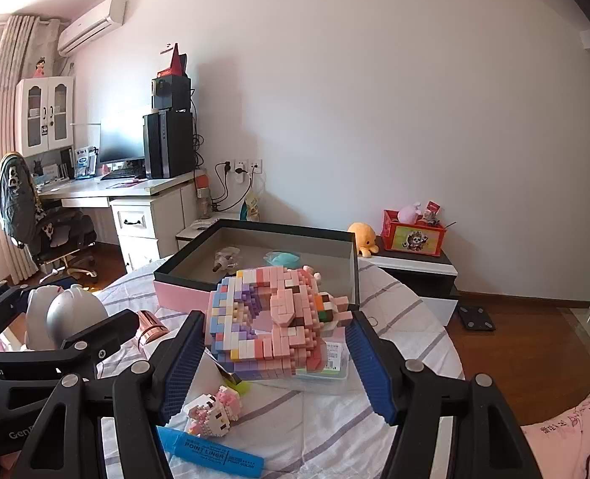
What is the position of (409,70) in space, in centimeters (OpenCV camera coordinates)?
(66.5, -95.1, 113.6)

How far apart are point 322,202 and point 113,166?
1578 mm

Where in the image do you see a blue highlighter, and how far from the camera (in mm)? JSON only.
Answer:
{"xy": [210, 453], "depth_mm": 150}

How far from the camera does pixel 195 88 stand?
4.421ft

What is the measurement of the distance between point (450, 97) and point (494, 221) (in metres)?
0.827

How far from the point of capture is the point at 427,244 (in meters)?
1.262

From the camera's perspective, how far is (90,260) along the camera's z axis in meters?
1.670

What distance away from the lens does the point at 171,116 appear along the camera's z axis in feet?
3.765

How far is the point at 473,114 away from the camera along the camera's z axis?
114.2 cm

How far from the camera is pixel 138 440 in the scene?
0.039m

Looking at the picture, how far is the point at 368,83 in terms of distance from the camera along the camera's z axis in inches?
47.67

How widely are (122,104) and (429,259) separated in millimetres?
2286

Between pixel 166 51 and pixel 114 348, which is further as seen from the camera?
pixel 166 51

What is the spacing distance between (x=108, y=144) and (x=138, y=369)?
194.9cm

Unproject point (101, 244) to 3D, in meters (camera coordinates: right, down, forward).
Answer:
(-1.836, 0.025, 1.984)

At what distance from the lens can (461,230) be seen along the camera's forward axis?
1405mm

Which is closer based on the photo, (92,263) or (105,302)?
(105,302)

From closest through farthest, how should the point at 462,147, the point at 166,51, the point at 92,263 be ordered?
the point at 166,51
the point at 462,147
the point at 92,263
